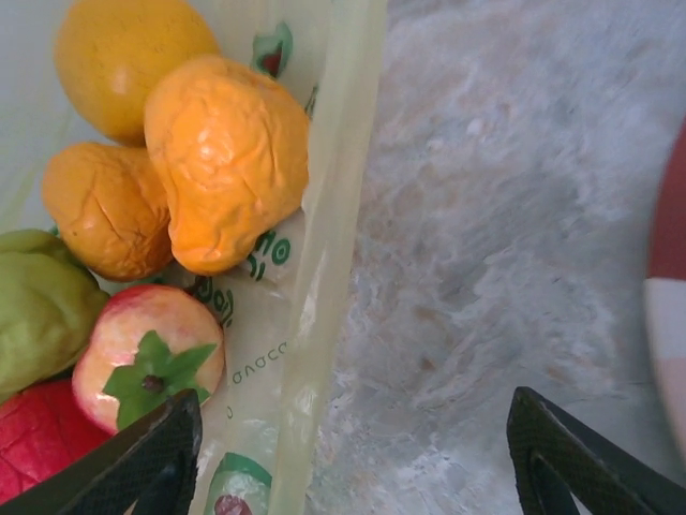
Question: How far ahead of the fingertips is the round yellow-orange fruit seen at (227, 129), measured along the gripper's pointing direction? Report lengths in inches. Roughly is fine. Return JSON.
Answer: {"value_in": 3}

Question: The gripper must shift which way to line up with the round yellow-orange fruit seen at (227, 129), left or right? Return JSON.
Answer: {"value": "left"}

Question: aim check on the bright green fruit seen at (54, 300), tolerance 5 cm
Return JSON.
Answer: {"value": false}

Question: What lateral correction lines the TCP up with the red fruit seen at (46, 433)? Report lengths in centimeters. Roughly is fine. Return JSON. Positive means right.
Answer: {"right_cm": -12}

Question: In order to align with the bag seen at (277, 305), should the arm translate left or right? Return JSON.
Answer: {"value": "left"}

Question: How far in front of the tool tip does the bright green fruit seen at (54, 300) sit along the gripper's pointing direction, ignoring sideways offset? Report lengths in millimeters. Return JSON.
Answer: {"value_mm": 71}

